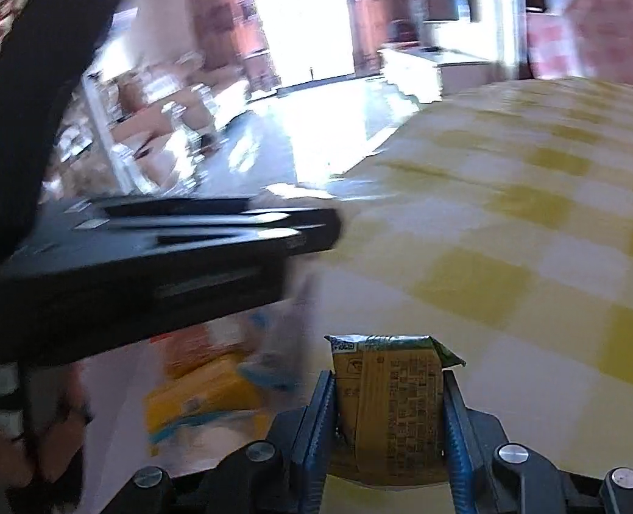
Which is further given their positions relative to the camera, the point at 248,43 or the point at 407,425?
the point at 248,43

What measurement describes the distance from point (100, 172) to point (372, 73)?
424.6 cm

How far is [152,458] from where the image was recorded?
30.0 cm

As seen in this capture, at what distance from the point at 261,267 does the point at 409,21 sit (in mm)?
5315

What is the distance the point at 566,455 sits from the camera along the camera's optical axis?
4.51 inches

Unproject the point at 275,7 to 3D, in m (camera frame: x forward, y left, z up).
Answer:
(4.222, 0.710, 3.333)

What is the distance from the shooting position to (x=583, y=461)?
109 mm

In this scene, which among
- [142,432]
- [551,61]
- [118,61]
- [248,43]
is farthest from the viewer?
[248,43]

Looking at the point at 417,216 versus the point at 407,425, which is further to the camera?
the point at 417,216

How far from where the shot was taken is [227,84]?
4.034 meters

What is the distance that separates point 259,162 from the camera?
2.820 m

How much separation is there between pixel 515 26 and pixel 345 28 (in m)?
2.948

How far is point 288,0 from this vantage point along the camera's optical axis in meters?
4.173

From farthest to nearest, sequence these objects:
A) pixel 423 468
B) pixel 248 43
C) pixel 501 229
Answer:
pixel 248 43 → pixel 501 229 → pixel 423 468

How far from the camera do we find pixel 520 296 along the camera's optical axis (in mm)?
194

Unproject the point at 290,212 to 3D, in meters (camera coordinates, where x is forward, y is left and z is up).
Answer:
(0.148, 0.011, 0.018)

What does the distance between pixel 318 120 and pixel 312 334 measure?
3.537m

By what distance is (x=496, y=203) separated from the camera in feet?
0.910

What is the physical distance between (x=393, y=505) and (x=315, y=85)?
533.6cm

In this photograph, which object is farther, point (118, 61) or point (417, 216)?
point (118, 61)

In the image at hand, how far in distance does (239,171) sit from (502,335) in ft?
9.101

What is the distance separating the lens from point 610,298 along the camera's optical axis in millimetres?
172

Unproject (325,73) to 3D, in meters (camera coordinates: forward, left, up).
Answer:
(4.798, -0.035, 2.548)
